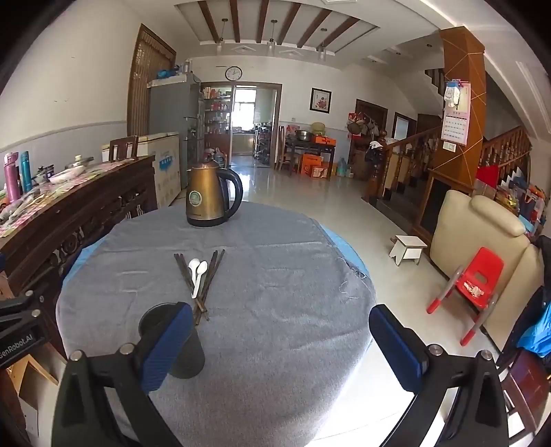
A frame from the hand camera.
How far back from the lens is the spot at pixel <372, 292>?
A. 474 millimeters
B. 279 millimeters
A. 474 millimeters

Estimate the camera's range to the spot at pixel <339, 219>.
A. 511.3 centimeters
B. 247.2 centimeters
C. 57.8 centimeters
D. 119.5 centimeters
B. 247.2 centimeters

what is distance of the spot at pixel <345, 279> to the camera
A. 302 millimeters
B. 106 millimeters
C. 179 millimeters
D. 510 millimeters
D. 510 millimeters

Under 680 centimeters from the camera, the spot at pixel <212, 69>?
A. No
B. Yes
B. Yes

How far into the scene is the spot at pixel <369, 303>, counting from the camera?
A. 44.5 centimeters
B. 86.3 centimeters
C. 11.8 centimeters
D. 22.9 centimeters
A. 44.5 centimeters

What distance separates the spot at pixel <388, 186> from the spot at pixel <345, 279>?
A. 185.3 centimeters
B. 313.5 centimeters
B. 313.5 centimeters

